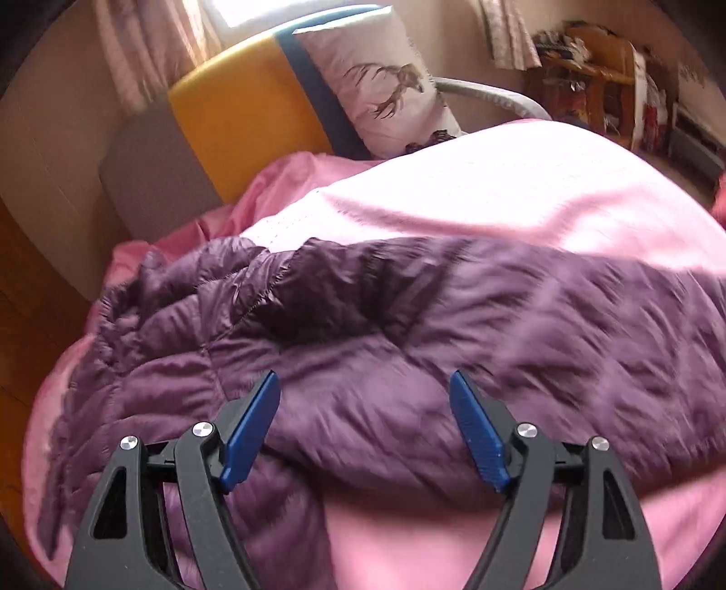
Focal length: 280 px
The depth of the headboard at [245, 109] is 0.692 meters.
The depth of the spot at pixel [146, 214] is 0.745 meters.
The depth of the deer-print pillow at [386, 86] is 0.663 meters.
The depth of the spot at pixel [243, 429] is 0.074 meters.
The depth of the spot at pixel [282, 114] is 0.739 meters.
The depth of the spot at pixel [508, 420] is 0.074 meters.
